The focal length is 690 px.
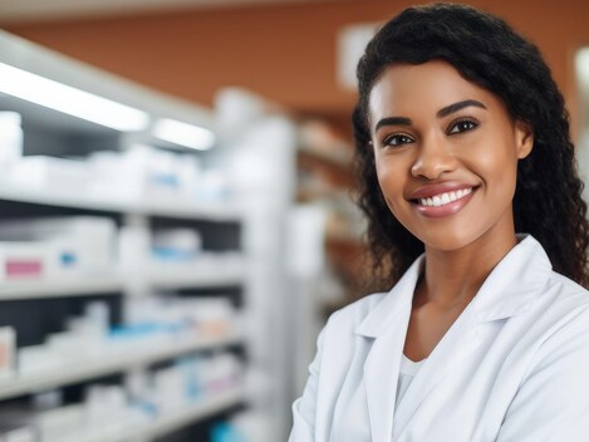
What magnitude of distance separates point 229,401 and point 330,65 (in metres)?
2.84

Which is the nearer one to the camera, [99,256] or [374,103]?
[374,103]

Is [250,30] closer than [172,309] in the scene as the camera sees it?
No

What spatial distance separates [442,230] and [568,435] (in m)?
0.41

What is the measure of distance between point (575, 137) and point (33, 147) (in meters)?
3.68

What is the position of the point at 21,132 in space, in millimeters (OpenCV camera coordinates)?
(-1057, -344, 2758)

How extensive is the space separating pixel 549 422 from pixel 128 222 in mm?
2796

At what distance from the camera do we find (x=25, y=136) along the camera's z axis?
9.17 feet

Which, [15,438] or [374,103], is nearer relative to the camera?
[374,103]

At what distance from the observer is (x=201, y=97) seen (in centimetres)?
602

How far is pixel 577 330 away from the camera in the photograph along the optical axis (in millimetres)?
1115

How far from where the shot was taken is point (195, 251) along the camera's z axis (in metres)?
4.09

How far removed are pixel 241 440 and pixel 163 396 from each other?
91cm

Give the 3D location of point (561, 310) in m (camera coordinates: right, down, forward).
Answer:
(0.46, 0.16, 1.17)

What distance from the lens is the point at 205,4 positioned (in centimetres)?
603

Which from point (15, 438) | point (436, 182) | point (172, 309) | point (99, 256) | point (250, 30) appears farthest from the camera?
point (250, 30)

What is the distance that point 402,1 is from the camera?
5585mm

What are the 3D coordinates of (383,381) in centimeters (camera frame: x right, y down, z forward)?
(17, 31, 130)

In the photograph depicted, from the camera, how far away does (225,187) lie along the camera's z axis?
14.4ft

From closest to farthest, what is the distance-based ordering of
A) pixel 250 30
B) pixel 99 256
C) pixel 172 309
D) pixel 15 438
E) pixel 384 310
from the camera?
1. pixel 384 310
2. pixel 15 438
3. pixel 99 256
4. pixel 172 309
5. pixel 250 30

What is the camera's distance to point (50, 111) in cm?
297

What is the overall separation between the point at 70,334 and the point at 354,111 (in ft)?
6.33

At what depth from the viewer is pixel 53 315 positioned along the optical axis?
3129 millimetres
